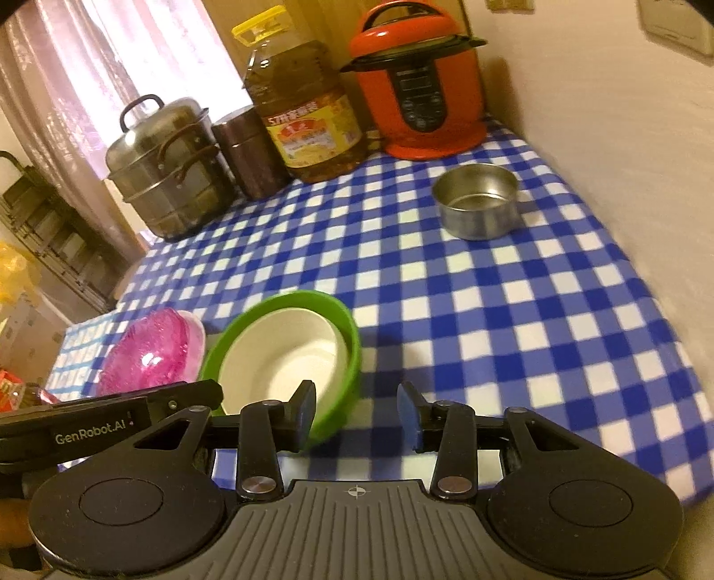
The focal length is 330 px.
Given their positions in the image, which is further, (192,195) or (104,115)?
(104,115)

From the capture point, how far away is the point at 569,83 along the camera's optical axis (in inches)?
11.13

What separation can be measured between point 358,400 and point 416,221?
264 millimetres

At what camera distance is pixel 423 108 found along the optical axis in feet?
1.49

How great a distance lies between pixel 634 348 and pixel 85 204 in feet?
8.73

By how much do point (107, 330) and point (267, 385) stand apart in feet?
1.61

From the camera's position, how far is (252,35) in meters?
0.43

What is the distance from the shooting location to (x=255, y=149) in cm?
60.4

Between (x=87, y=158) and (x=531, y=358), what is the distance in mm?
2294

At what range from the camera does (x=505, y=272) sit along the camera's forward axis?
0.34 metres

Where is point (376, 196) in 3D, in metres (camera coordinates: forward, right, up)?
(0.519, 0.035, 0.183)

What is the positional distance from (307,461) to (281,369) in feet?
0.31

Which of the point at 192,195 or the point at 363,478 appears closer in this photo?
the point at 363,478

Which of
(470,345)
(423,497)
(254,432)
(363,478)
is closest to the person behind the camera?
(423,497)

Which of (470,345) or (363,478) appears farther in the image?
(470,345)

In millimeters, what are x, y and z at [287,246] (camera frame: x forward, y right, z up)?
(511, -106, 99)

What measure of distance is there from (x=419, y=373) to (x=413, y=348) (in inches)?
1.12

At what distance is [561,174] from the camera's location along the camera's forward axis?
41.5 centimetres

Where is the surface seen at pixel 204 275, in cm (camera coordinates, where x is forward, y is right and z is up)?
(55.0, -26.8, 5.9)

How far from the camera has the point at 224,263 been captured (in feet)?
1.81

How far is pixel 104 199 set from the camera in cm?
165.3

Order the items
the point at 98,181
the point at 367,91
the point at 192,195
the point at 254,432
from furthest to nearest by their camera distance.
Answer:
the point at 98,181 → the point at 192,195 → the point at 367,91 → the point at 254,432

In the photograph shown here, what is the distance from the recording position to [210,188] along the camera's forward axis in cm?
65.3
